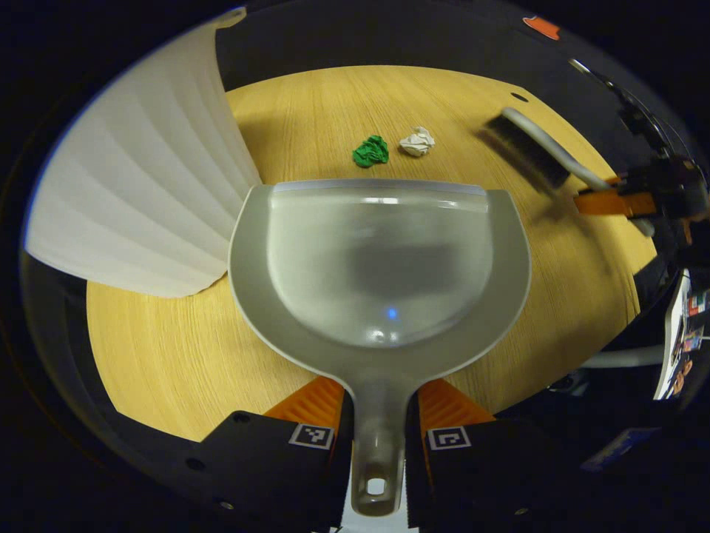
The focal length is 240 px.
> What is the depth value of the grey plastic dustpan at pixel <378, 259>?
14.9 cm
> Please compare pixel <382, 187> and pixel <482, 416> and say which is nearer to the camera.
pixel <482, 416>
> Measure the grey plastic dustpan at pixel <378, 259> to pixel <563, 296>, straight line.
20.0 cm
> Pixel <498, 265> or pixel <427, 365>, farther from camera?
pixel <498, 265>
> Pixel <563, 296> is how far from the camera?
16.8 cm
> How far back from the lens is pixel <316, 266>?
15.1 cm
